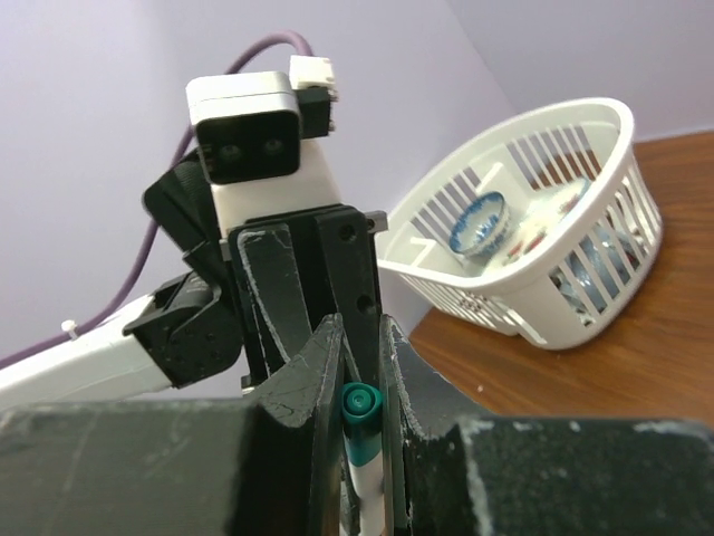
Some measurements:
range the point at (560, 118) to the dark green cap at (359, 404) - 0.636 m
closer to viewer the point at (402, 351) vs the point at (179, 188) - the point at (402, 351)
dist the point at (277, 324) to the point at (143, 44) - 0.600 m
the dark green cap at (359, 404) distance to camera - 0.115 m
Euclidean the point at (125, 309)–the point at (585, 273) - 0.428 m
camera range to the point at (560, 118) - 0.624 m
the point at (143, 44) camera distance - 0.595 m
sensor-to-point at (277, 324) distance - 0.178 m
